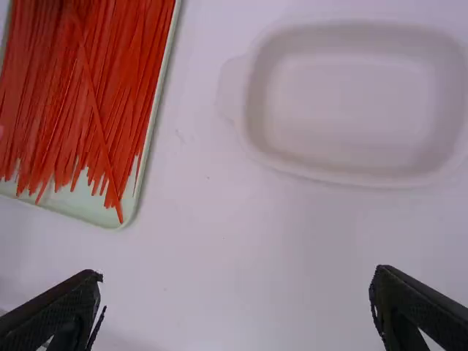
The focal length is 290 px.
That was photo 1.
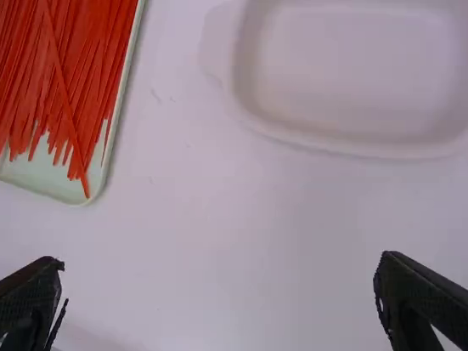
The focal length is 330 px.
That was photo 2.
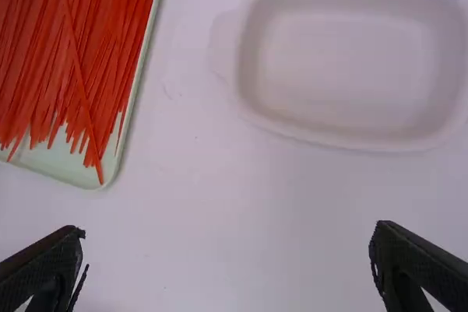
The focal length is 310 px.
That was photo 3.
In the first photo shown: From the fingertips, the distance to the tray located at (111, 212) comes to 297 mm.
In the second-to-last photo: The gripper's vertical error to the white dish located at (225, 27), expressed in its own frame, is 45 mm up.
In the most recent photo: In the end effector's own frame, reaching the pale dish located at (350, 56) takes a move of 114 mm right, 9 mm up and 216 mm forward.
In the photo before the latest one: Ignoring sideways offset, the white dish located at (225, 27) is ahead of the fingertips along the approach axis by 216 mm.
